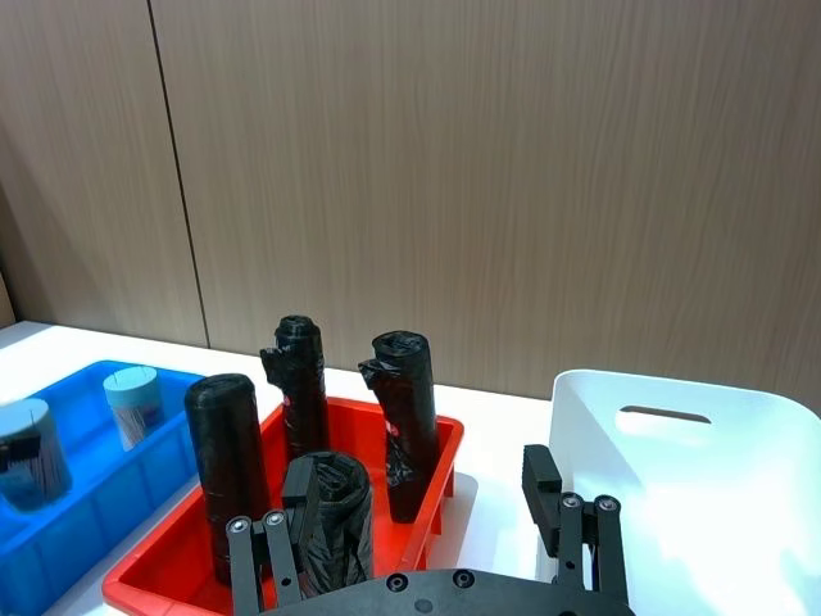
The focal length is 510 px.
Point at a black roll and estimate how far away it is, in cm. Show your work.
Pixel: (221, 403)
Edge pixels: (200, 482), (265, 472)
Size in the image = √((265 − 200)² + (482 − 472)²) = 66 px
Actual size ≈ 4.2 cm
Depth = focal length × actual size / size in the image = 510 × 4.2 / 66 = 32.5 cm
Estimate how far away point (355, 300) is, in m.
0.65
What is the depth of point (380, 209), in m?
0.60
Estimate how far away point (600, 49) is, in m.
0.47
